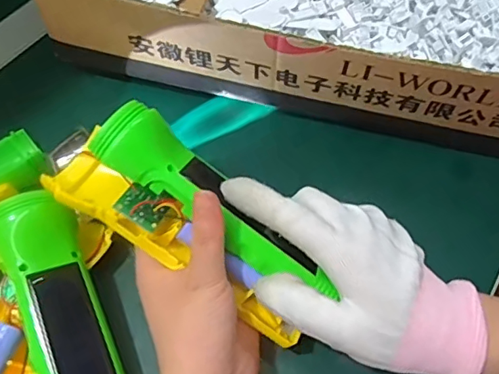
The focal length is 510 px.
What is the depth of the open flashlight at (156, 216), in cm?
28.2
